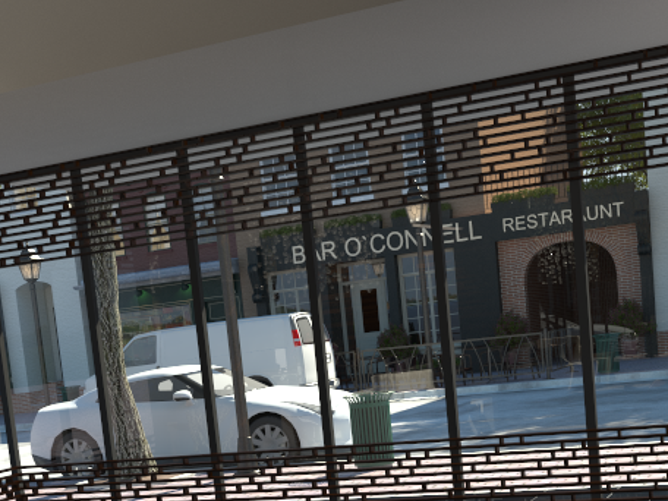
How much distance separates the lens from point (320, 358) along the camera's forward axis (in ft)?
27.7

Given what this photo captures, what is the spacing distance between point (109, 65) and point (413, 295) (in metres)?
2.71

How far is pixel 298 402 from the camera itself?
852cm

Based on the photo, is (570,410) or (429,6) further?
(570,410)

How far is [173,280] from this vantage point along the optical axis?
889cm

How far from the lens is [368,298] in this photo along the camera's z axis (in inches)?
329

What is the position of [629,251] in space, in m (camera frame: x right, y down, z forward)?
(1.73, 0.03, 7.75)

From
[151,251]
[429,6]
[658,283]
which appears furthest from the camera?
[151,251]

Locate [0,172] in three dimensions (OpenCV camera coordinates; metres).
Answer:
(-2.39, -0.55, 9.24)

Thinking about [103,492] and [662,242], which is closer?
[662,242]

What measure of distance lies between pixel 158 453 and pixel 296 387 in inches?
47.1

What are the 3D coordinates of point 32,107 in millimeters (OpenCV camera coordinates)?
(-1640, -759, 7097)

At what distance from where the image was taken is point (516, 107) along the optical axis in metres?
8.02

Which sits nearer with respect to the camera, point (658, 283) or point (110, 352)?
point (658, 283)

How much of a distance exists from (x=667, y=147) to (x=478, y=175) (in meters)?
1.09

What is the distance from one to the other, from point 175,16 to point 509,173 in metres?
2.60

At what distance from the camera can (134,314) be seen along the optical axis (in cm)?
901

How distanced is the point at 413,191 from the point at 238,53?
213cm

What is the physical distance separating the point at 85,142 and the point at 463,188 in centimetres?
245

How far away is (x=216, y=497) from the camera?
872 centimetres

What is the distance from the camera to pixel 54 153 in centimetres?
870

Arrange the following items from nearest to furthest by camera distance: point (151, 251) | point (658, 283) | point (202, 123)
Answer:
point (658, 283) < point (202, 123) < point (151, 251)

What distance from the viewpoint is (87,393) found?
9152 millimetres
